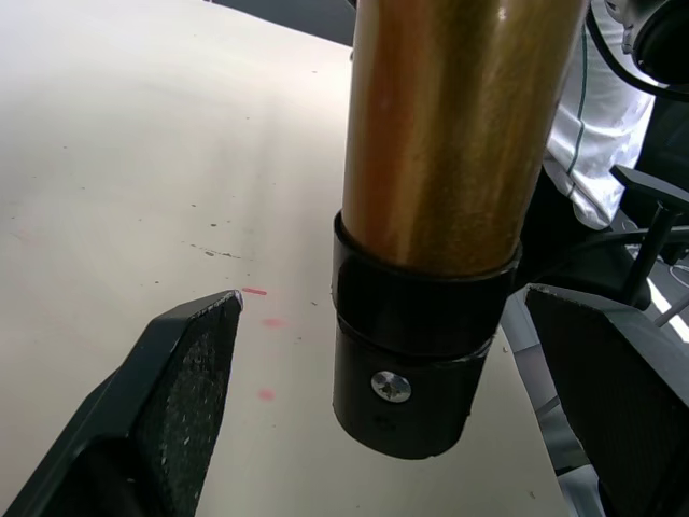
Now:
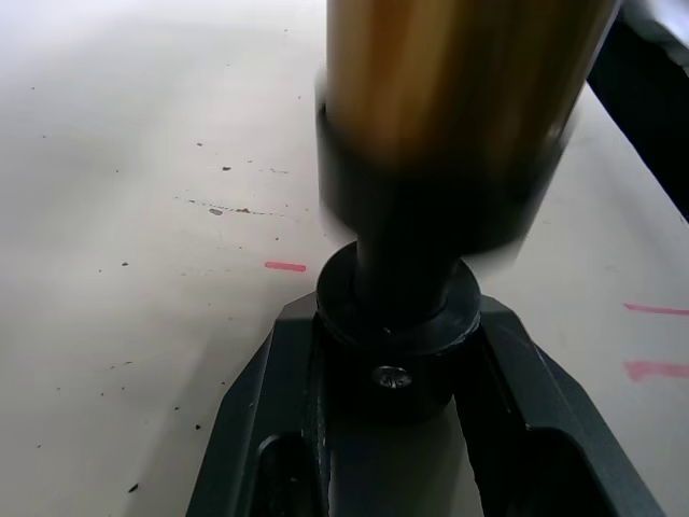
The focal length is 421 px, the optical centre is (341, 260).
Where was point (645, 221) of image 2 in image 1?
hidden
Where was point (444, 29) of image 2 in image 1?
on the gripper
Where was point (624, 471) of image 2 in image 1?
on the gripper
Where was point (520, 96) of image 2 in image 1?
on the gripper
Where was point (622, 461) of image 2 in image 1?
on the gripper
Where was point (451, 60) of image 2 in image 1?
on the gripper
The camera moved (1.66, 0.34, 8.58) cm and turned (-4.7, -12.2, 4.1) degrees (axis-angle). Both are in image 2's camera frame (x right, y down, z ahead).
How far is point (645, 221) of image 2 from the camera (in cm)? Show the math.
Match in image 1: hidden, so can't triangulate
Estimated depth ~ 14.4 cm
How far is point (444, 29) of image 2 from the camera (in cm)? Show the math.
Match in image 1: it moves with the camera, so can't triangulate
Estimated depth ~ 4.4 cm
